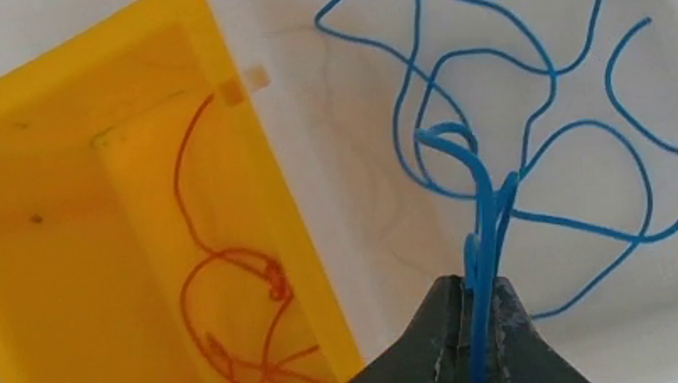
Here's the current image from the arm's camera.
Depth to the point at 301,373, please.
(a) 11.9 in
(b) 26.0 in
a
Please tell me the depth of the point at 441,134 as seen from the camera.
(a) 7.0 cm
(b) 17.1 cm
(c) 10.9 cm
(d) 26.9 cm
d
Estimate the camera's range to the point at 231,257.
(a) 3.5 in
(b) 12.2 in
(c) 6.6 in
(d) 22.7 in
b
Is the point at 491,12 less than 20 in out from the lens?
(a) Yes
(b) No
a
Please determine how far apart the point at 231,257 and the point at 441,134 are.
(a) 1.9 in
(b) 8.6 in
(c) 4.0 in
c
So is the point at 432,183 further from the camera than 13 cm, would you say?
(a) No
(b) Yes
b
